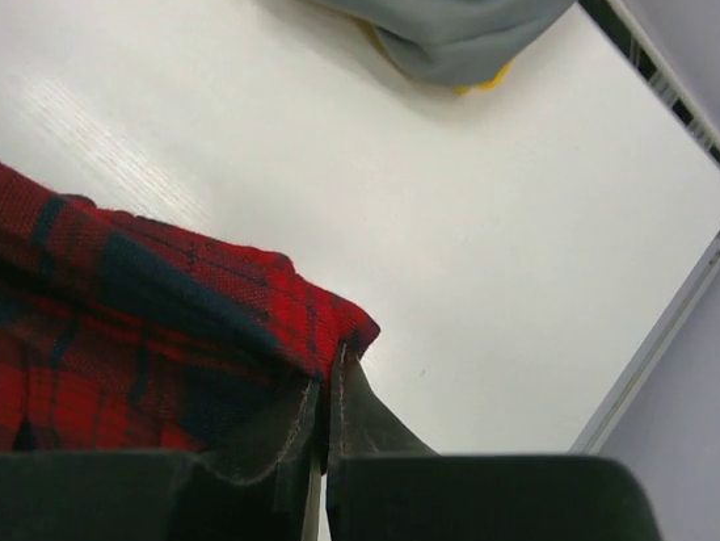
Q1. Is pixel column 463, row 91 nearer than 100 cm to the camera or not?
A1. Yes

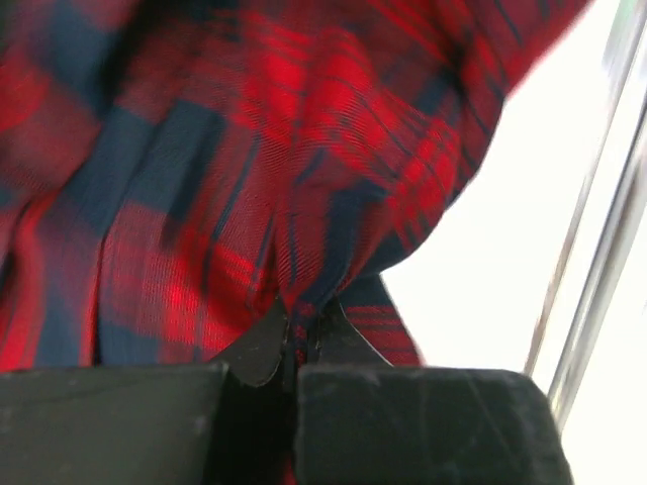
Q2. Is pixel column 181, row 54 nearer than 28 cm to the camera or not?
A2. Yes

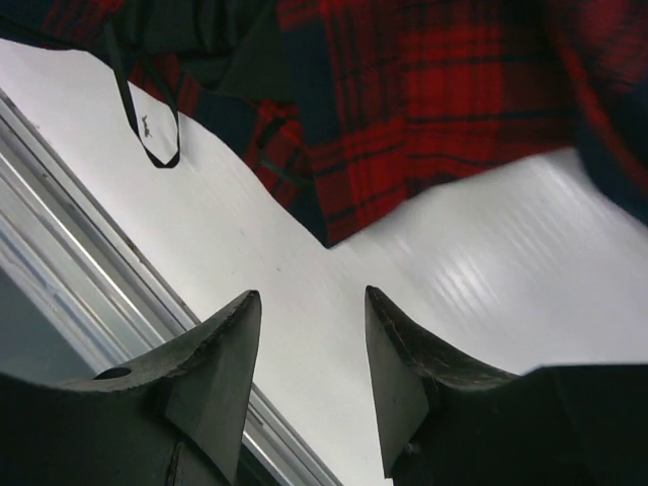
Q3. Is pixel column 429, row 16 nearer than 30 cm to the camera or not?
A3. Yes

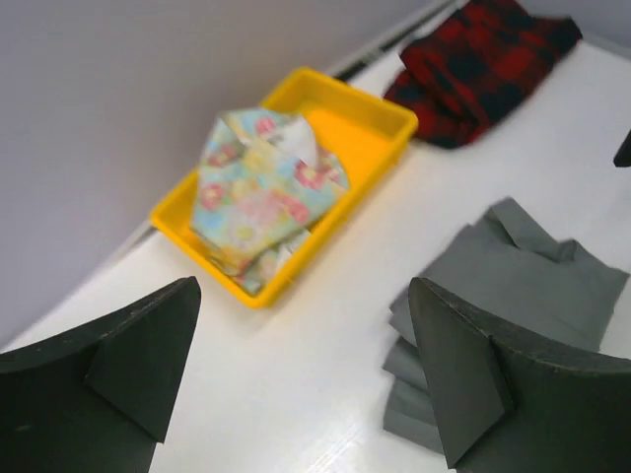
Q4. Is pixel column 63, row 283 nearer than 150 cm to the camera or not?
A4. Yes

